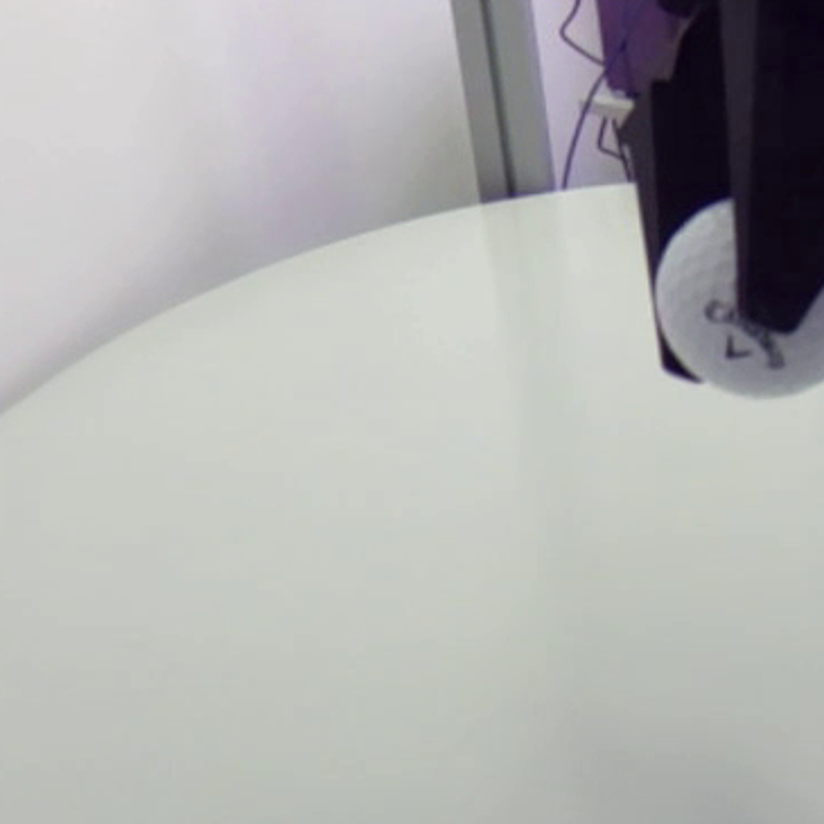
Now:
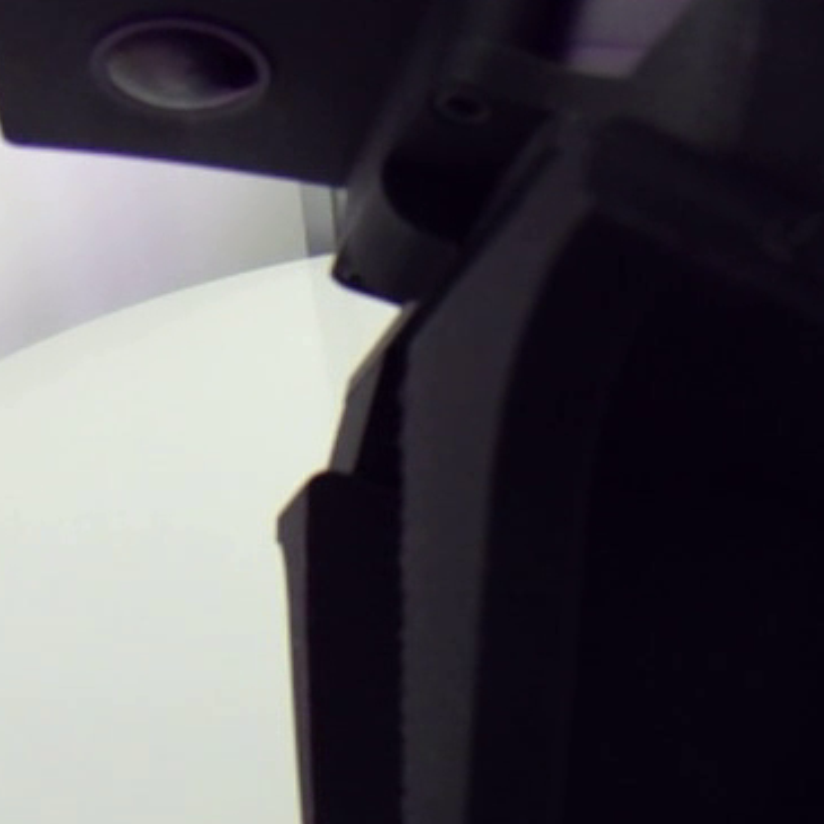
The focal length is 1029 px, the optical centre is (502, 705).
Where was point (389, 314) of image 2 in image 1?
[562, 255]
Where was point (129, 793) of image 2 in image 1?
[387, 639]
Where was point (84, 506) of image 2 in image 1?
[304, 419]
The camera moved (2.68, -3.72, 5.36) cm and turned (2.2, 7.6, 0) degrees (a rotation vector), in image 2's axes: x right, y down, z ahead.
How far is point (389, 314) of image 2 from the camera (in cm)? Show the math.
Same point in image 1: (562, 255)
Lens distortion: too large to triangulate
Estimated depth ≈ 65.5 cm
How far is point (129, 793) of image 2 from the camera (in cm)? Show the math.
Same point in image 1: (387, 639)
Lens distortion: too large to triangulate
Estimated depth ≈ 30.4 cm
